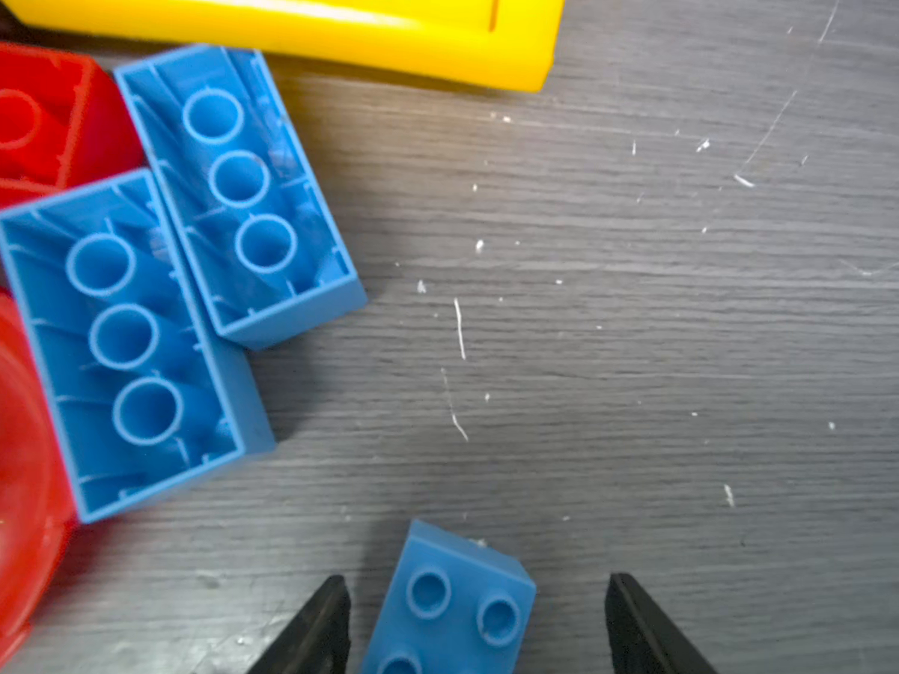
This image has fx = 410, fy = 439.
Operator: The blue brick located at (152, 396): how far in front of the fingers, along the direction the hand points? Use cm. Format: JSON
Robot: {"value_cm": 1.5}
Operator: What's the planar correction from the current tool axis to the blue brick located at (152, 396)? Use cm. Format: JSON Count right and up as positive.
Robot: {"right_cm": -7.1, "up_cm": 4.1}
